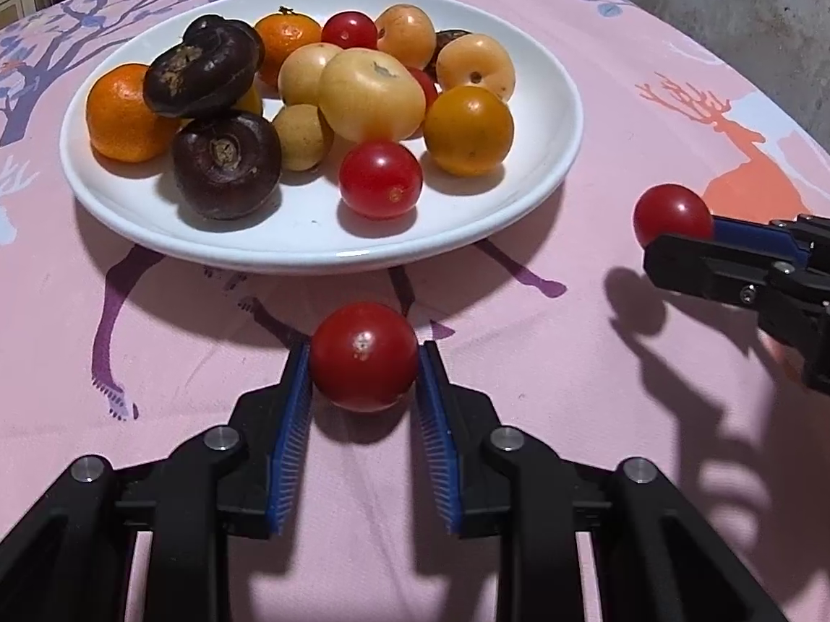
Would you mind estimating how wide the tomato is?
Answer:
Maybe 28 mm.
Work out how far the tomato is from the camera's viewpoint.
Answer:
It's roughly 107 mm from the lens.
